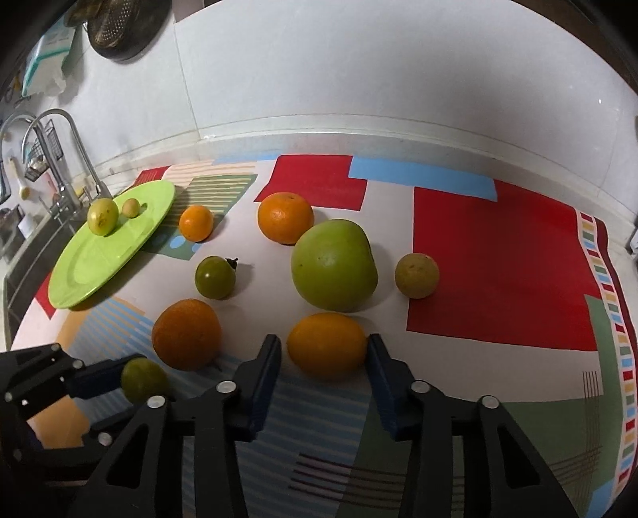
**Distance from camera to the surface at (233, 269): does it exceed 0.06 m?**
yes

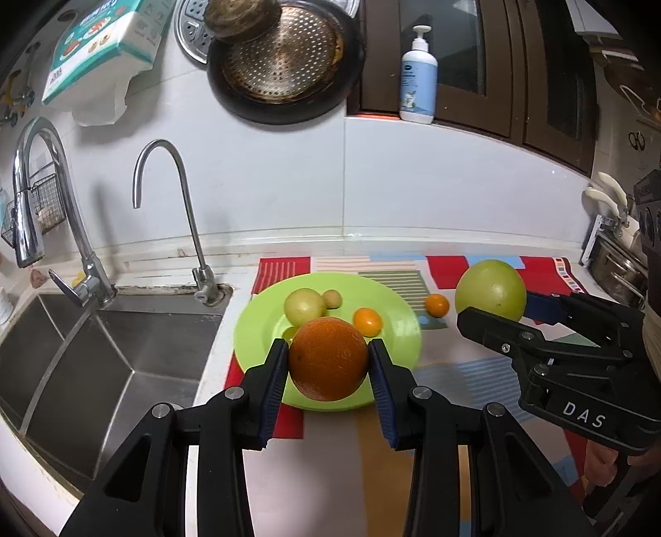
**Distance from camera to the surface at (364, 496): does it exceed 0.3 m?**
no

